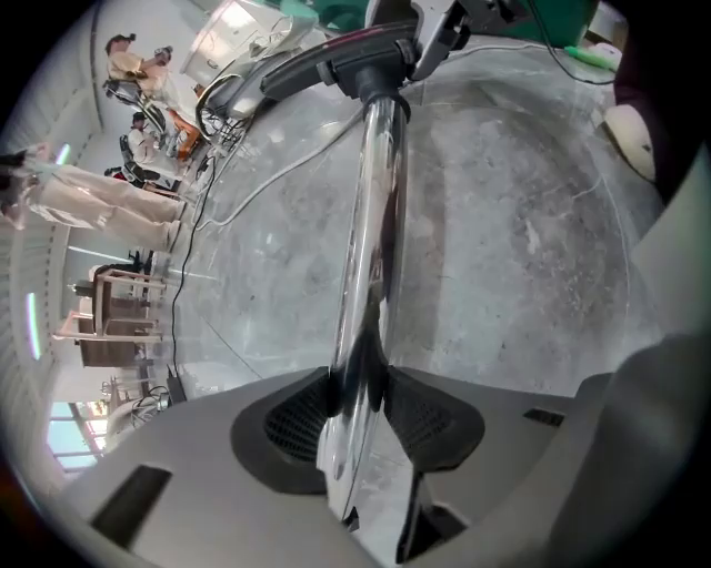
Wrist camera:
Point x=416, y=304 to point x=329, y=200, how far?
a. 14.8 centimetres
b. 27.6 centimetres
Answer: a
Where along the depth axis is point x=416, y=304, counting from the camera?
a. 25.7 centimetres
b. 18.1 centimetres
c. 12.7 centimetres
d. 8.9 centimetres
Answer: c
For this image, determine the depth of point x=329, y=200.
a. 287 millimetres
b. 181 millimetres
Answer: b
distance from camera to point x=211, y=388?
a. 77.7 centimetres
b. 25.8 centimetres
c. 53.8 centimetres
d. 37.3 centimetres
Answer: b
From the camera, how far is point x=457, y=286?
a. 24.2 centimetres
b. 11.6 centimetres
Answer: b
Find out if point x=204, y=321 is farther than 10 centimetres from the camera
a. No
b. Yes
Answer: b
